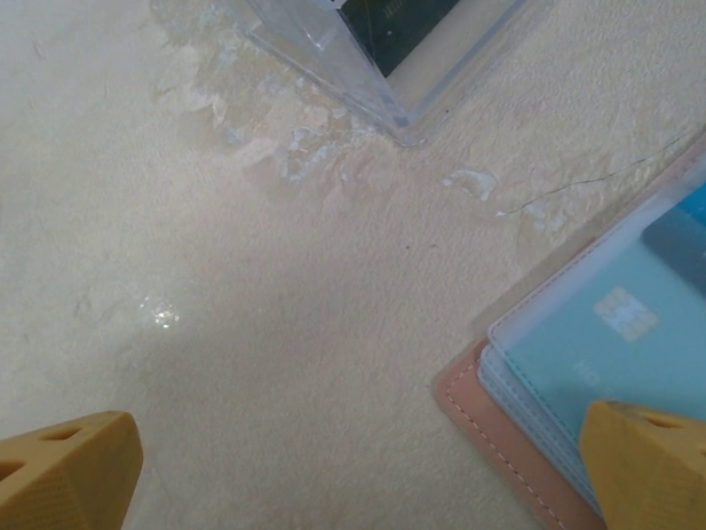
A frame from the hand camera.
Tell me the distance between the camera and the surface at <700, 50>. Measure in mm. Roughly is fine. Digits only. 121
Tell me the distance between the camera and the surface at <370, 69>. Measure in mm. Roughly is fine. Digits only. 136
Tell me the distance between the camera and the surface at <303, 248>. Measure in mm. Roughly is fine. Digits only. 143
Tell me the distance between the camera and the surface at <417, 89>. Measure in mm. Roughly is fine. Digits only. 142
